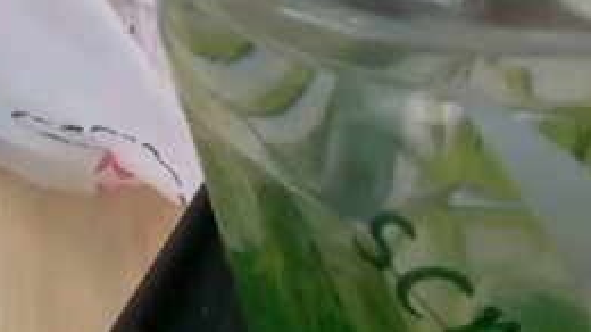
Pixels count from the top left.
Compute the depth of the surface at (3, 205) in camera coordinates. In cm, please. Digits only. 25.2
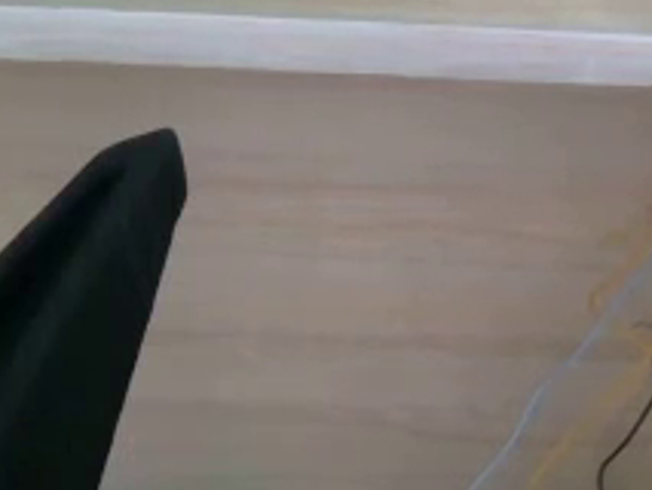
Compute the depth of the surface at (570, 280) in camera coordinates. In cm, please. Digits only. 93.4
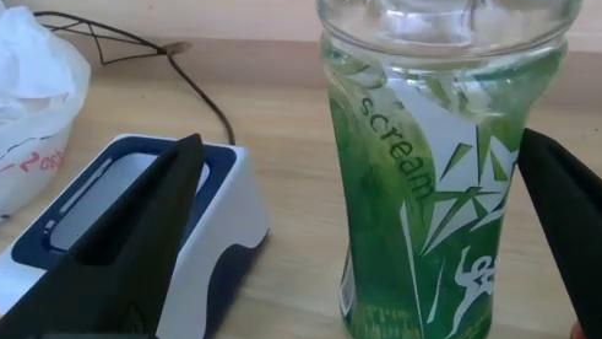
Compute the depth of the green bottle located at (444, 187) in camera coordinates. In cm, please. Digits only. 10.0
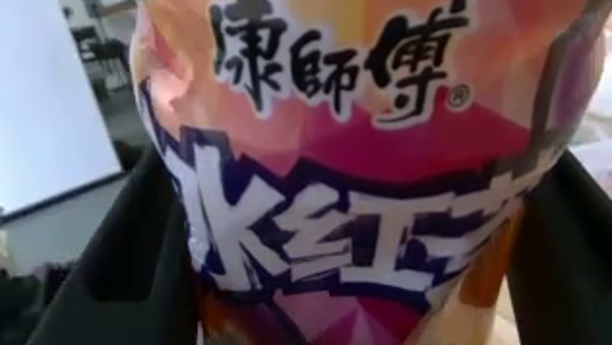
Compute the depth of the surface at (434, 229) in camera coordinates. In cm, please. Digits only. 7.5
